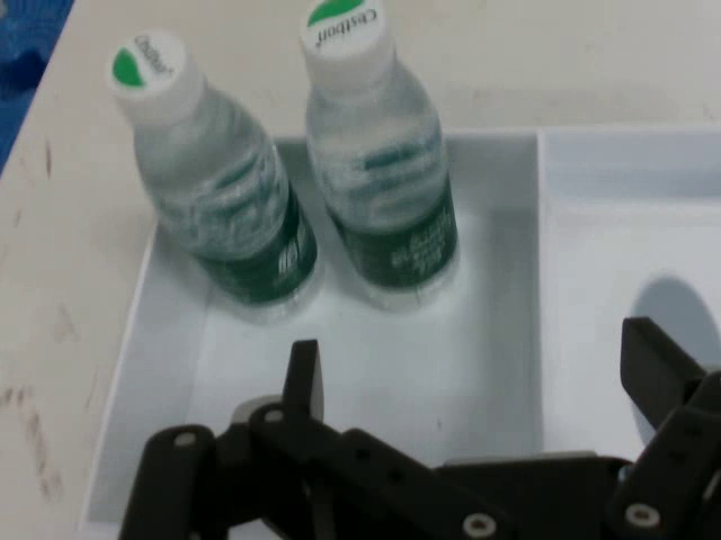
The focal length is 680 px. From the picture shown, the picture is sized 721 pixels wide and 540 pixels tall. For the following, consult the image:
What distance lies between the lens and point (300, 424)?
0.129 m

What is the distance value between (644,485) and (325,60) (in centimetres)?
18.2

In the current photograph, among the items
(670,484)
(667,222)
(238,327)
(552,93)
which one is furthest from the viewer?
(552,93)

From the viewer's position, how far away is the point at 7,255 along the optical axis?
18.32 inches

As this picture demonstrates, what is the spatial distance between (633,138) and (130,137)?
34.0cm

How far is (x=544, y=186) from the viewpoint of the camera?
1.078 ft

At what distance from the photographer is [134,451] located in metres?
0.339

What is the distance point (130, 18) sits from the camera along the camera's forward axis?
552 millimetres

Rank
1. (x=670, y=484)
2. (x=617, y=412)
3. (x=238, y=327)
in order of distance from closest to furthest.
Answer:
(x=670, y=484) → (x=617, y=412) → (x=238, y=327)

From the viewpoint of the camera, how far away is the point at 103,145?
0.495 meters

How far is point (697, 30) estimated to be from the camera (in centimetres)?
45.2

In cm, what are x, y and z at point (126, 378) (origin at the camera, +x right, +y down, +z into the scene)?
(-11.4, 5.4, 33.5)

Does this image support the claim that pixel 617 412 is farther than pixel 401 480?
Yes

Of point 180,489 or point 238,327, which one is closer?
point 180,489

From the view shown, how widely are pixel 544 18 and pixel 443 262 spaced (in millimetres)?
226

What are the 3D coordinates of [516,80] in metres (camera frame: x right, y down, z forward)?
(0.104, -0.127, 0.459)

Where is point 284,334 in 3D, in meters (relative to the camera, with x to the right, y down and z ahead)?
(-0.045, 0.039, 0.403)

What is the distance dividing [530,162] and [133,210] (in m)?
0.265

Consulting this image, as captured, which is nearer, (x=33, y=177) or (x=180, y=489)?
(x=180, y=489)

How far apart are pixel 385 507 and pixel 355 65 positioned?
175mm

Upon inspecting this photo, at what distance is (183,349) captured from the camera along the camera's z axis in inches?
15.20

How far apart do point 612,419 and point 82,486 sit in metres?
0.286

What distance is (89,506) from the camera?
0.301 m
